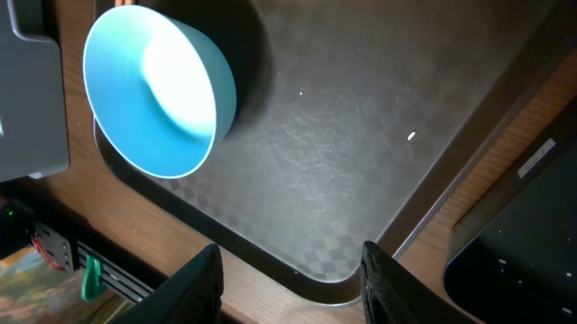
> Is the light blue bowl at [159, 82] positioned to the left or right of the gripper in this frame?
left
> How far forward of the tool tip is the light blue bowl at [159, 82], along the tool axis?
184 mm
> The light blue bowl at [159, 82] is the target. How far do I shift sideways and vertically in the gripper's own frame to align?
left by 111 mm, up by 28 mm
